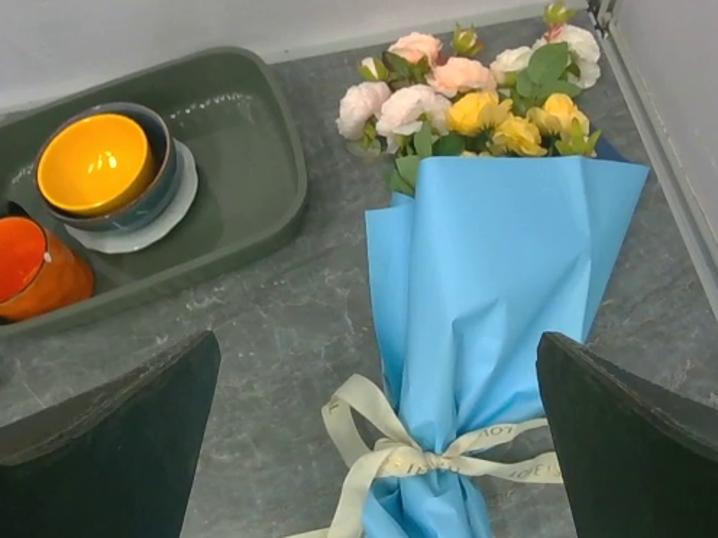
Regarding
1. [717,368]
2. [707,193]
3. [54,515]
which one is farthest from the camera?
[707,193]

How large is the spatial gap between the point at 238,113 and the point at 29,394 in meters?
0.37

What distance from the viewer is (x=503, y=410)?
0.45 m

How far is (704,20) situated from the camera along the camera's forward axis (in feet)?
1.68

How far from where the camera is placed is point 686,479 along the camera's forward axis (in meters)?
0.07

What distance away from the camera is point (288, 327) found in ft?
1.79

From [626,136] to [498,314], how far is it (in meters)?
0.30

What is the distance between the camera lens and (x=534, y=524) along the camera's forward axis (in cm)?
44.7

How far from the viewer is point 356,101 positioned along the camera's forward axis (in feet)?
1.89

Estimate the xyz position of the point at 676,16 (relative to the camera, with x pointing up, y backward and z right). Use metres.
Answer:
(0.256, -0.551, 0.321)

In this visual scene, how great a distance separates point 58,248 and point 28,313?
6.5 cm

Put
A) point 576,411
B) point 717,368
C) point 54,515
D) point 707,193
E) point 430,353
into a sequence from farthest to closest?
point 707,193
point 717,368
point 430,353
point 576,411
point 54,515

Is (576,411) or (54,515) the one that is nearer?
(54,515)

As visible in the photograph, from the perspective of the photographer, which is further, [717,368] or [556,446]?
[717,368]

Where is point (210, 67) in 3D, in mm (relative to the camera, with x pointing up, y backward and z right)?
(227, -639, -166)

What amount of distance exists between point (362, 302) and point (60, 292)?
28.3 centimetres

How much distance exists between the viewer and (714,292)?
1.656 feet

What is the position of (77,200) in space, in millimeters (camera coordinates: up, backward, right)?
(68, -565, -277)

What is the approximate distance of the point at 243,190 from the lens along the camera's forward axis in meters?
0.62

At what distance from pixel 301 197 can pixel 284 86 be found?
8.19 inches

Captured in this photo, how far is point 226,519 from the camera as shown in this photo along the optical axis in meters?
0.48

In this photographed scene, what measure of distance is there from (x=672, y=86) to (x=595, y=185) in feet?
0.71

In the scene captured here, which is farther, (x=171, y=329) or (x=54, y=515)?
(x=171, y=329)
